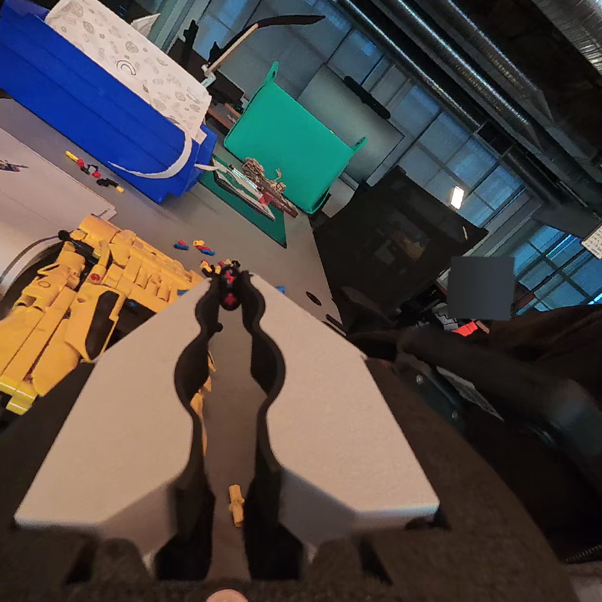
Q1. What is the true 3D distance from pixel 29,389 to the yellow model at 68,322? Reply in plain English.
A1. roughly 5 centimetres

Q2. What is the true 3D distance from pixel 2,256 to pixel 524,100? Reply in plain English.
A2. roughly 640 centimetres

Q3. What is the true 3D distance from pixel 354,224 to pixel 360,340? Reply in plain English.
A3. roughly 127 centimetres

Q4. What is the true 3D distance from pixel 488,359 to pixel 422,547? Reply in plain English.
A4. roughly 20 centimetres

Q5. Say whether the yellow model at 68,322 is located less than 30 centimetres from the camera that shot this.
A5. Yes

